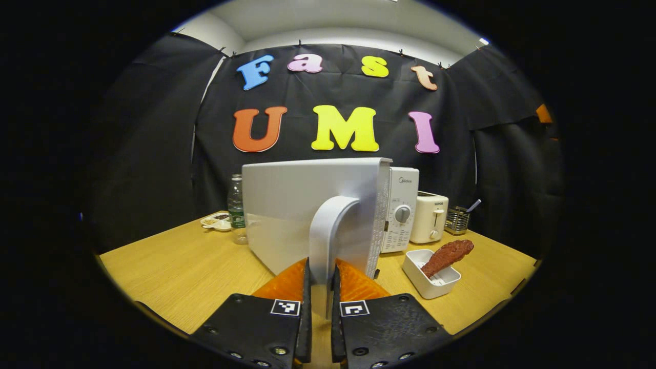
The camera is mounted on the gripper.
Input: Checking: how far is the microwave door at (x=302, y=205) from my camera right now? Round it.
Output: 16 centimeters or so.
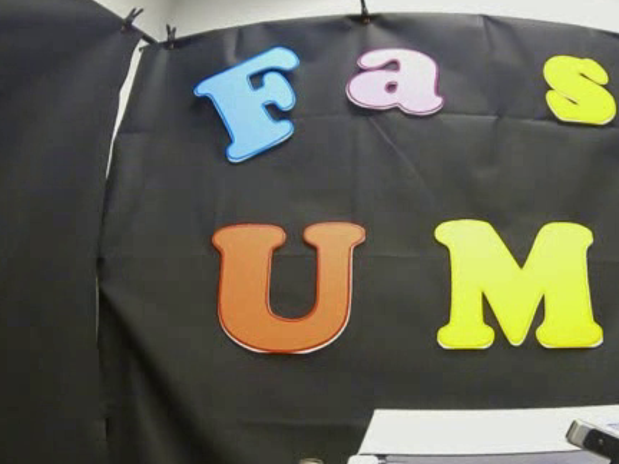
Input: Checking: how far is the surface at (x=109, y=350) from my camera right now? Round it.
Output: 85 centimeters or so.
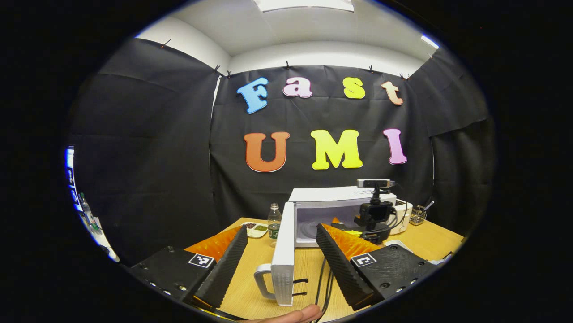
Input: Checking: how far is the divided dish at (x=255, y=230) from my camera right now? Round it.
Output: 61 centimeters or so.
